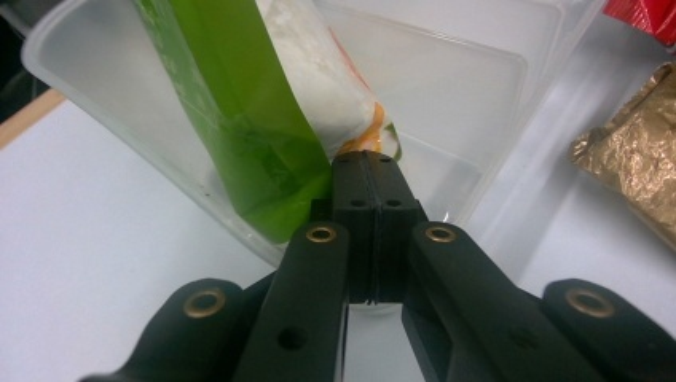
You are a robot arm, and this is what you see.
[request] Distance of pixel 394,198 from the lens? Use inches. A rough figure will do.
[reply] Estimated at 4 inches.
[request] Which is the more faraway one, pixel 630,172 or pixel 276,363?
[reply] Pixel 630,172 is deeper.
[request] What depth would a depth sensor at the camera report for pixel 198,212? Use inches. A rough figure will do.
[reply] I'd say 7 inches.
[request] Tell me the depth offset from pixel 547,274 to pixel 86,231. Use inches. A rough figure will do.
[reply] by 2 inches
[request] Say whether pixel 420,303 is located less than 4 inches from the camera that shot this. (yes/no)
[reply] yes
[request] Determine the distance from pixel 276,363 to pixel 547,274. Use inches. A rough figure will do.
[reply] Roughly 5 inches.
